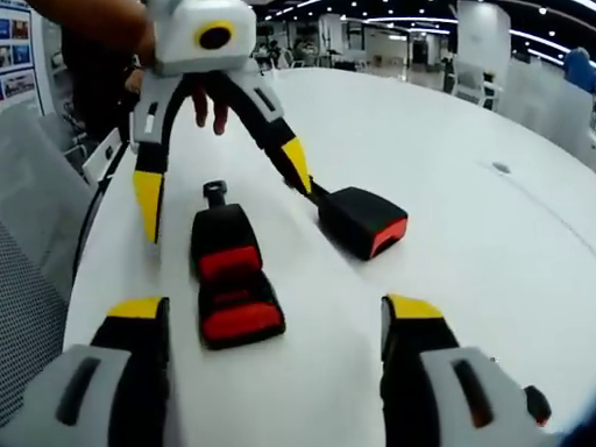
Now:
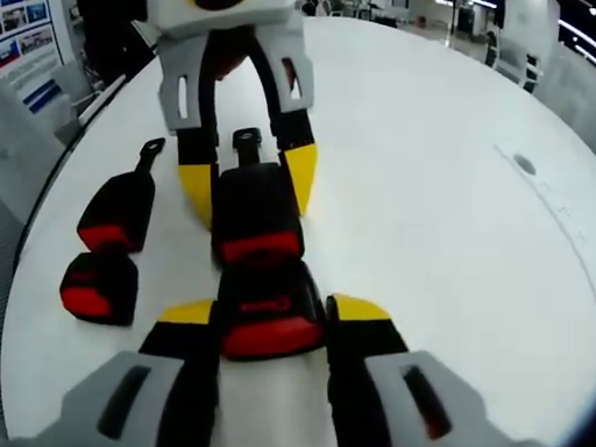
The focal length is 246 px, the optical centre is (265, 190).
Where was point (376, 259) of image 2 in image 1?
[430, 238]
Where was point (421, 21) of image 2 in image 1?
[378, 60]
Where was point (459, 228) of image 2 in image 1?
[468, 213]
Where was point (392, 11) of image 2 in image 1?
[350, 54]
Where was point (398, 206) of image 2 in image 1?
[428, 207]
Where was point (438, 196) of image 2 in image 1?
[448, 197]
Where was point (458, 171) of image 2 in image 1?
[455, 180]
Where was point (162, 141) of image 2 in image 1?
[220, 182]
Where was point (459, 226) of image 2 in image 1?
[468, 212]
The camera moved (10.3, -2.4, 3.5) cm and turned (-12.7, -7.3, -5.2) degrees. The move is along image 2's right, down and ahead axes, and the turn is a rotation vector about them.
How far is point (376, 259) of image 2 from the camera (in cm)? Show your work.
Match in image 1: (430, 238)
Lens distortion: too large to triangulate
Estimated depth ≈ 13.8 cm
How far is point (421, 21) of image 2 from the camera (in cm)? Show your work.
Match in image 1: (378, 60)
Lens distortion: too large to triangulate
Estimated depth ≈ 372.3 cm
